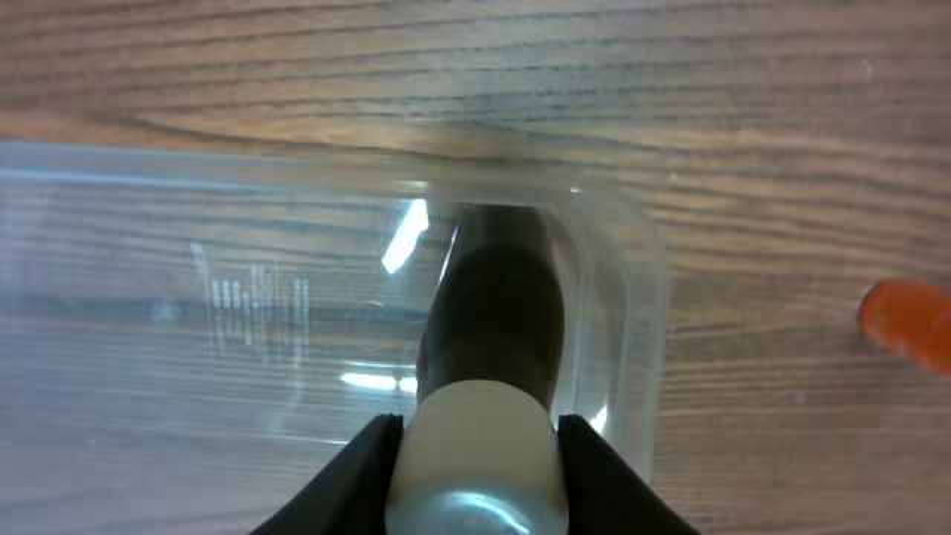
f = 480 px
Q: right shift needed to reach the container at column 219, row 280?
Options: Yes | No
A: No
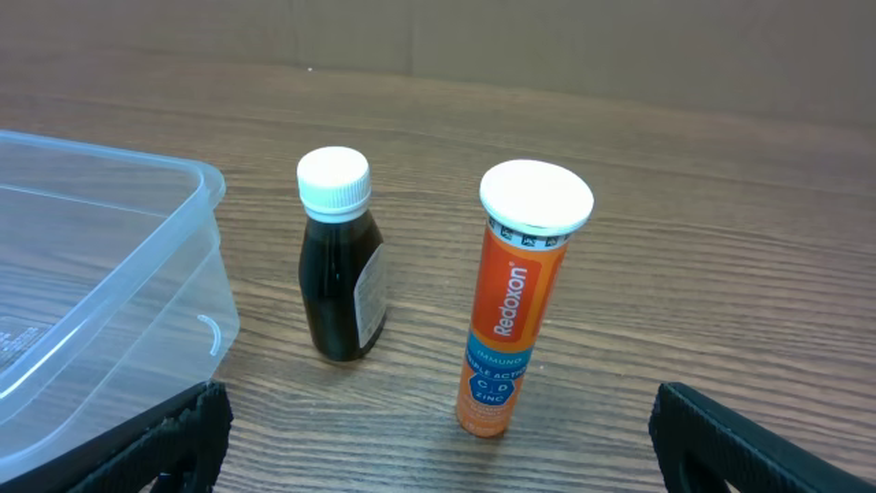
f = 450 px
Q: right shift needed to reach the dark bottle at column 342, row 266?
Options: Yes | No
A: No
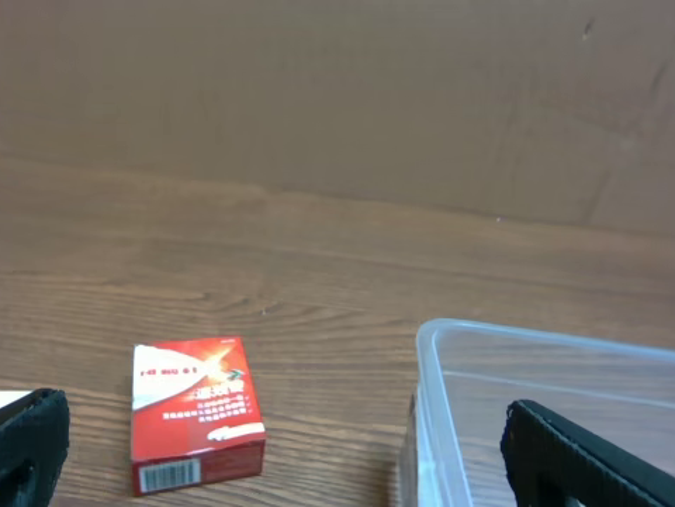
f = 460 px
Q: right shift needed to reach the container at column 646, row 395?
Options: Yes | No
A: Yes
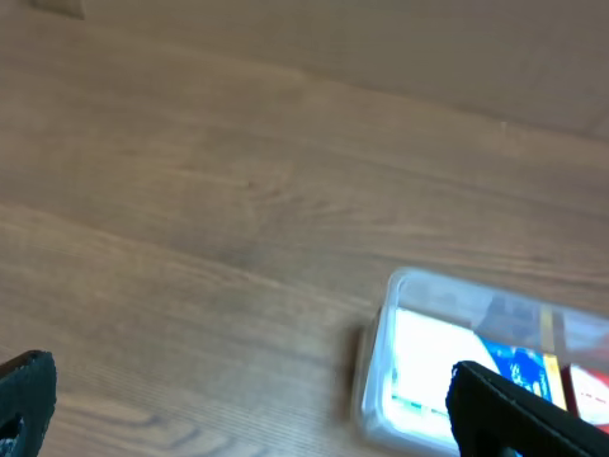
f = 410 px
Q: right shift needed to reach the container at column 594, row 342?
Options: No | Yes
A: Yes
